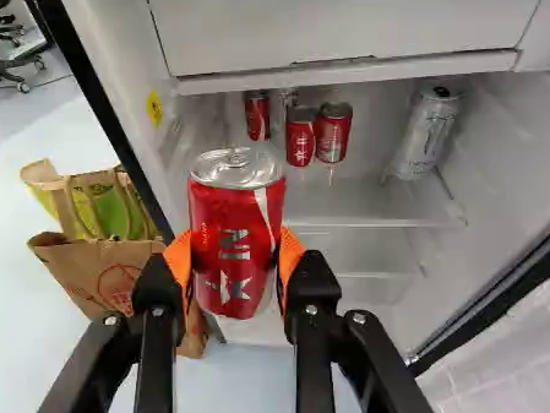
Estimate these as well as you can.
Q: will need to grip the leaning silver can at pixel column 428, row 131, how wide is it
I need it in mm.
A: Roughly 61 mm.
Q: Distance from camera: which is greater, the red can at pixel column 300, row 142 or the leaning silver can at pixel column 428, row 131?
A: Farther: the red can
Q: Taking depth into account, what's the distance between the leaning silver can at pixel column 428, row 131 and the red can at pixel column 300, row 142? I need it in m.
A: Estimated: 0.190 m.
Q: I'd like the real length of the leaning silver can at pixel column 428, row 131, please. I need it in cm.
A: I'd say 15.5 cm.
